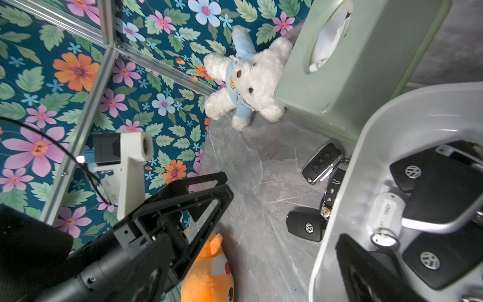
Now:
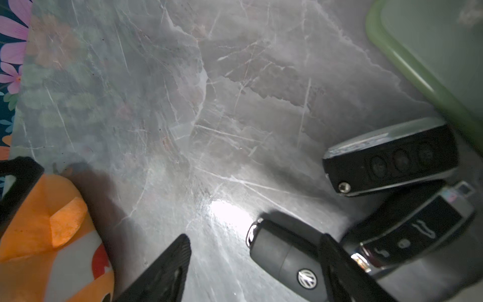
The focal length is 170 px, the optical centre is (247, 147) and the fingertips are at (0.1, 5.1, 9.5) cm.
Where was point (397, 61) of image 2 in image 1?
[318, 129]
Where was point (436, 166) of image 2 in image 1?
[332, 157]
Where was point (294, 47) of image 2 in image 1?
[287, 139]
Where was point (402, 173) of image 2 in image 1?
[323, 165]
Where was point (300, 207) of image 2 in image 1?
[305, 200]
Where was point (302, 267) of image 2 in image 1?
[306, 222]
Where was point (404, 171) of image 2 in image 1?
[323, 164]
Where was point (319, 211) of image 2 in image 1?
[312, 199]
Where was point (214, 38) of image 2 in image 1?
[262, 147]
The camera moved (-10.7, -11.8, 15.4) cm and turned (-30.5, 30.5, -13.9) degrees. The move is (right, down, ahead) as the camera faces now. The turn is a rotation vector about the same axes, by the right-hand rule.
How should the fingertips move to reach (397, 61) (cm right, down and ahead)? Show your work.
Match in image 1: (318, 129)
Lens distortion: small
Without the rotation = (318, 129) rotated by (30.5, -30.5, 13.9) degrees = (241, 36)
Disparity in x = 241 - 397 = -156 px
Pixels from centre = 241 - 247 = -6 px
Depth = (focal length * move right - pixels from centre * move ahead) / disparity = (170 * (-10.7) - (-6) * 15.4) / (-156) = (-1819 - (-92.4)) / (-156) = -1726.6 / (-156) = 11.1 cm
Right of the camera ≈ 9.8 cm
Down from the camera ≈ -5.3 cm
Offset = (right, down, depth) - fingertips = (9.8, -5.3, 11.1) - (0.1, 5.1, 9.5) = (9.7, -10.4, 1.6) cm
Between the fingers? no
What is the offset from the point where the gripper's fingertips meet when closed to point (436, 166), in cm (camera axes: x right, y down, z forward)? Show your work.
Match in image 1: (332, 157)
Lens distortion: small
Without the rotation = (332, 157) rotated by (30.5, -30.5, 13.9) degrees = (244, 73)
Disparity in x = 244 - 436 = -192 px
Pixels from centre = 244 - 247 = -3 px
Depth = (focal length * move right - pixels from centre * move ahead) / disparity = (170 * (-10.7) - (-3) * 15.4) / (-192) = (-1819 - (-46.2)) / (-192) = -1772.8 / (-192) = 9.2 cm
Right of the camera = (x - centre x) * depth / focal length = (436 - 247) * 9.2 / 170 = 10.2 cm
Down from the camera = (y - centre y) * depth / focal length = (166 - 147) * 9.2 / 170 = 1.0 cm
Offset = (right, down, depth) - fingertips = (10.2, 1.0, 9.2) - (0.1, 5.1, 9.5) = (10.1, -4.1, -0.3) cm
Between the fingers? no
